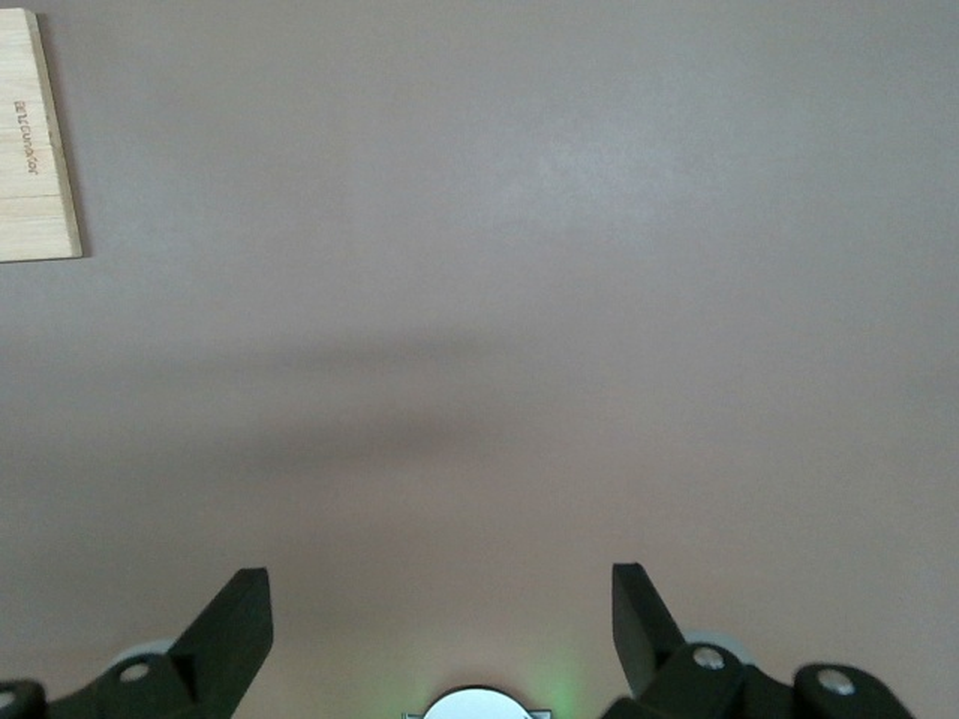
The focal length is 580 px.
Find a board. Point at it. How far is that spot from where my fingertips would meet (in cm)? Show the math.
Where the fingertips would meet: pixel (444, 572), depth ≈ 16.4 cm
Board: pixel (39, 141), depth ≈ 57.9 cm
Forward = object depth − fingertip depth = 57.9 − 16.4 = 41.5 cm
Right of the fingertips ≈ -43.6 cm
Down from the fingertips ≈ -28.2 cm
Straight-line distance = √(forward² + right² + down²) = √(41.5² + (-43.6)² + (-28.2)²) = 66.5 cm
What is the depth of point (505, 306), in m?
0.62
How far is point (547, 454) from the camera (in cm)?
65.2
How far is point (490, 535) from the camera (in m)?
0.67
